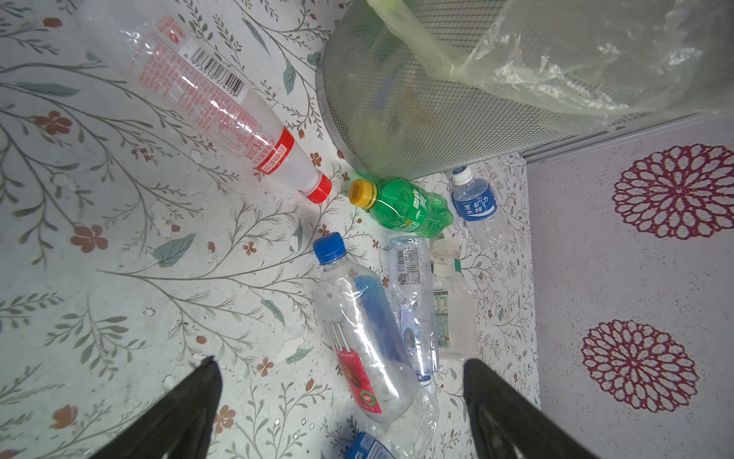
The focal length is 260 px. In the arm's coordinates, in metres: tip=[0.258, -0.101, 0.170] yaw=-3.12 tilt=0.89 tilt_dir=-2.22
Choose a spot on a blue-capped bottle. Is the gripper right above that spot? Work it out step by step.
Blue-capped bottle: at (472, 196)
Spot straight below the gripper: (233, 319)
Error right in the picture ≈ 0.372 m
Error up in the picture ≈ 0.162 m
Picture right, in the arm's axes = (cos(yaw), sin(yaw)) = (cos(-3.12), sin(-3.12)) = (-1.000, -0.022)
Picture up, in the arm's axes = (-sin(yaw), cos(yaw)) = (0.022, -1.000)
Move = error right × picture right + error up × picture up = 0.372 × (-1.000, -0.022) + 0.162 × (0.022, -1.000) = (-0.368, -0.170) m
Target = tip + move = (0.258, -0.101) + (-0.368, -0.170) = (-0.110, -0.271) m
Length of the move = √((-0.368)² + (-0.170)²) = 0.405 m
Lined up (within 0.02 m)? 0.405 ≥ 0.02, so no
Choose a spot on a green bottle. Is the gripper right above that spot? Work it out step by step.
Green bottle: at (406, 209)
Spot straight below the gripper: (233, 319)
Error right in the picture ≈ 0.175 m
Error up in the picture ≈ 0.108 m
Picture right, in the arm's axes = (cos(yaw), sin(yaw)) = (cos(-3.12), sin(-3.12)) = (-1.000, -0.022)
Picture up, in the arm's axes = (-sin(yaw), cos(yaw)) = (0.022, -1.000)
Move = error right × picture right + error up × picture up = 0.175 × (-1.000, -0.022) + 0.108 × (0.022, -1.000) = (-0.173, -0.112) m
Target = tip + move = (0.258, -0.101) + (-0.173, -0.112) = (0.085, -0.213) m
Length of the move = √((-0.173)² + (-0.112)²) = 0.206 m
Lined up (within 0.02 m)? 0.206 ≥ 0.02, so no
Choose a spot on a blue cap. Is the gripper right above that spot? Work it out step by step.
Blue cap: at (330, 249)
Spot straight below the gripper: (233, 319)
Error right in the picture ≈ 0.072 m
Error up in the picture ≈ 0.057 m
Picture right, in the arm's axes = (cos(yaw), sin(yaw)) = (cos(-3.12), sin(-3.12)) = (-1.000, -0.022)
Picture up, in the arm's axes = (-sin(yaw), cos(yaw)) = (0.022, -1.000)
Move = error right × picture right + error up × picture up = 0.072 × (-1.000, -0.022) + 0.057 × (0.022, -1.000) = (-0.071, -0.059) m
Target = tip + move = (0.258, -0.101) + (-0.071, -0.059) = (0.187, -0.160) m
Length of the move = √((-0.071)² + (-0.059)²) = 0.092 m
Lined up (within 0.02 m)? 0.092 ≥ 0.02, so no
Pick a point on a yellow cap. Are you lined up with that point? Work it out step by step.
Yellow cap: at (363, 193)
Spot straight below the gripper: (233, 319)
Error right in the picture ≈ 0.119 m
Error up in the picture ≈ 0.119 m
Picture right, in the arm's axes = (cos(yaw), sin(yaw)) = (cos(-3.12), sin(-3.12)) = (-1.000, -0.022)
Picture up, in the arm's axes = (-sin(yaw), cos(yaw)) = (0.022, -1.000)
Move = error right × picture right + error up × picture up = 0.119 × (-1.000, -0.022) + 0.119 × (0.022, -1.000) = (-0.116, -0.122) m
Target = tip + move = (0.258, -0.101) + (-0.116, -0.122) = (0.142, -0.223) m
Length of the move = √((-0.116)² + (-0.122)²) = 0.168 m
Lined up (within 0.02 m)? 0.168 ≥ 0.02, so no
